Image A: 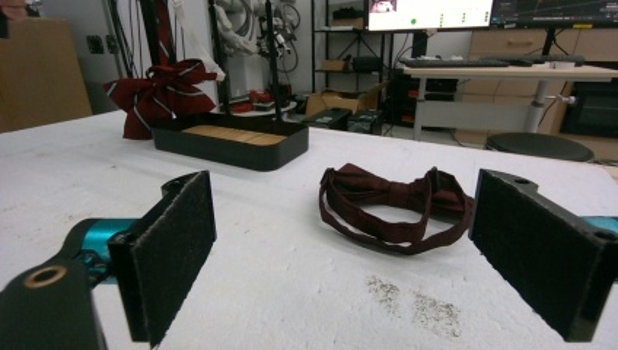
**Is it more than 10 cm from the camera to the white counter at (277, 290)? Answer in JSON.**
{"value": true}

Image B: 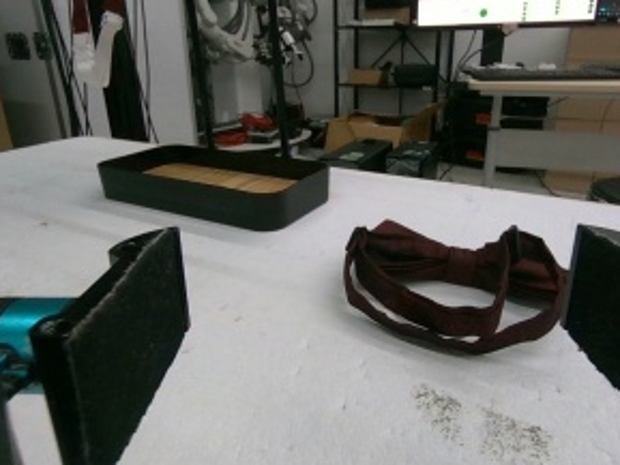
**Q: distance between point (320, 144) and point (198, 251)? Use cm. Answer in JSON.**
{"value_cm": 302.8}

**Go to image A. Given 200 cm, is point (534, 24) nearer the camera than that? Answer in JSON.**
{"value": true}

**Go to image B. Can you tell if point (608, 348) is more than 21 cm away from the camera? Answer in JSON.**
{"value": false}

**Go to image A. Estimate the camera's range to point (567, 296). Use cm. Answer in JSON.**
{"value_cm": 6.6}

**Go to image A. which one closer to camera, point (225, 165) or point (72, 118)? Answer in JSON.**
{"value": "point (225, 165)"}

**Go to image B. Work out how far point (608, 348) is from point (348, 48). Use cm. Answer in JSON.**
{"value_cm": 356.0}

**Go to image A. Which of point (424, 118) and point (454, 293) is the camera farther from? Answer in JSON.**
{"value": "point (424, 118)"}

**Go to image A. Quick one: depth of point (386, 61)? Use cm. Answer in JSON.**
{"value_cm": 312.1}

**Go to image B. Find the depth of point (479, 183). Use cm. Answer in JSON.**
{"value_cm": 254.3}

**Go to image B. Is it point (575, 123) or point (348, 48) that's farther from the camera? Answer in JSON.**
{"value": "point (348, 48)"}

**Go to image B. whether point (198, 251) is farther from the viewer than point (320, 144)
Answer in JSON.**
{"value": false}

